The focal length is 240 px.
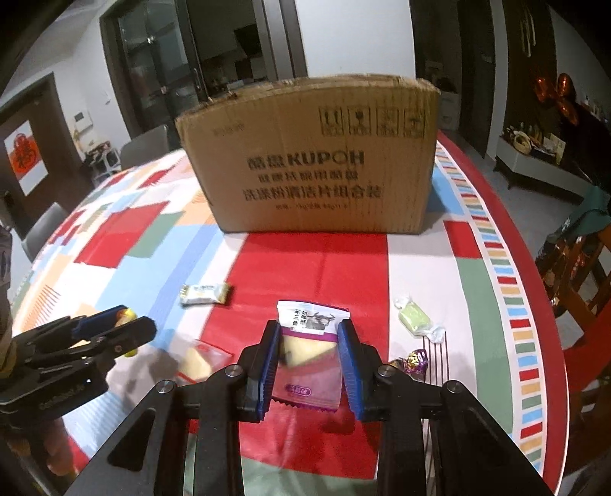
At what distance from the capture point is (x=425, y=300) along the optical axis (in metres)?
0.181

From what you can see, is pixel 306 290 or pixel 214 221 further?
pixel 214 221

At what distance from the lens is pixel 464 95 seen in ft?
6.605

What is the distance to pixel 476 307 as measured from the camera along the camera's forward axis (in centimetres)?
16.5

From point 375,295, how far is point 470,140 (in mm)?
3281

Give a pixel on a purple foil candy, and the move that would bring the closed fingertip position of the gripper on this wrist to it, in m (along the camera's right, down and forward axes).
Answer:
(414,361), offset (0.072, 0.032, 0.012)

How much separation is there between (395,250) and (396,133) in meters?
0.114

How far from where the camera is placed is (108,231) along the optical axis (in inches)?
14.57

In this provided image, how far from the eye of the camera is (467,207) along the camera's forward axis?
0.254 meters

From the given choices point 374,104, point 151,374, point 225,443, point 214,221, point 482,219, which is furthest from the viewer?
point 214,221

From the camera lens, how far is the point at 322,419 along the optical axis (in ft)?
0.434

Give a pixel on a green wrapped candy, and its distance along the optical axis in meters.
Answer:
(414, 319), 0.162 meters

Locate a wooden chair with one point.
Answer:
[573, 275]

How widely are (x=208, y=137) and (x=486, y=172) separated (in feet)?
8.235

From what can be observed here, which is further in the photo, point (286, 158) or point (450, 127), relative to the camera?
point (450, 127)

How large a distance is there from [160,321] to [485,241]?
364mm

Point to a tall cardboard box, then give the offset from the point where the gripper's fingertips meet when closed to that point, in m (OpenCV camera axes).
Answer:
(313, 164), offset (0.003, -0.121, 0.060)

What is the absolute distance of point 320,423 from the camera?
0.130 meters

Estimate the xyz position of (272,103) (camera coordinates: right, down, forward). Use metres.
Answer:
(-0.028, -0.123, 0.150)

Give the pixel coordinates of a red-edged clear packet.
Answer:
(202, 361)

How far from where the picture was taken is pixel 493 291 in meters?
0.171

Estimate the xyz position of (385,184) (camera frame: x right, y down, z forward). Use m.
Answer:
(0.068, -0.069, 0.192)
